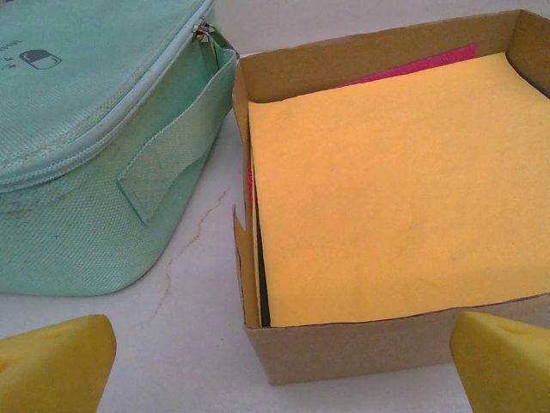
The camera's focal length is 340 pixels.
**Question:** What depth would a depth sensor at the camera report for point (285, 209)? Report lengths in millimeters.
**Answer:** about 192mm

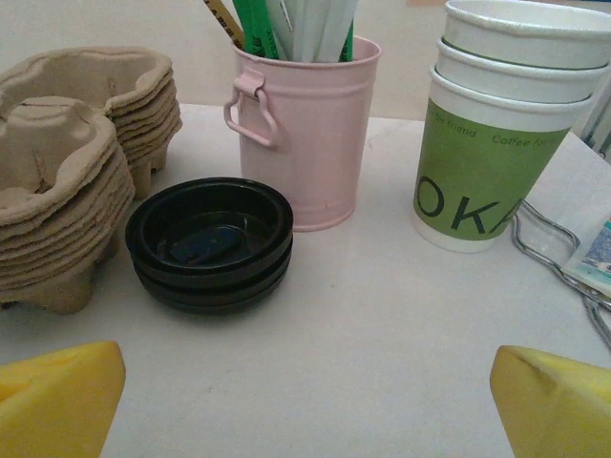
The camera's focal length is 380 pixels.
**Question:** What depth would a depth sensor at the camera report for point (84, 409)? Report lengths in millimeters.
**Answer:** about 80mm

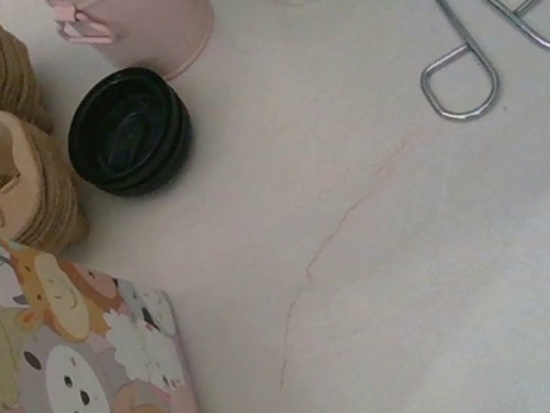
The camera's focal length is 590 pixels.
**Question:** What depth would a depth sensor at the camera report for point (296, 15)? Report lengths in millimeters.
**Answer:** about 440mm

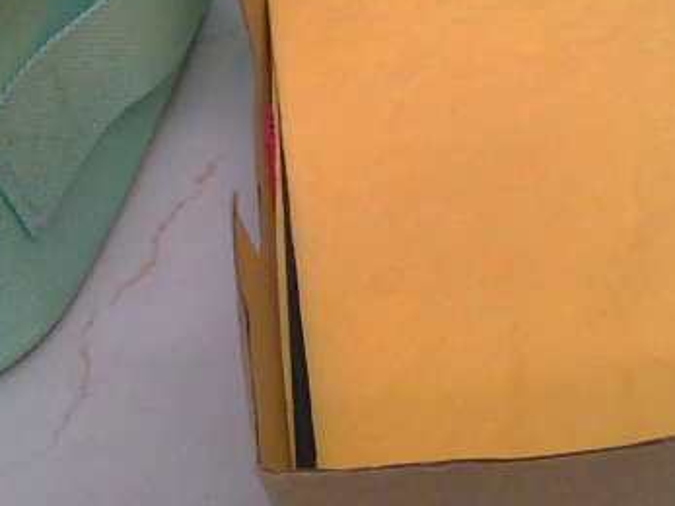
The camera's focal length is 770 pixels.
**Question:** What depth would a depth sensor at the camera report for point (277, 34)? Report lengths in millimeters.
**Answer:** about 236mm

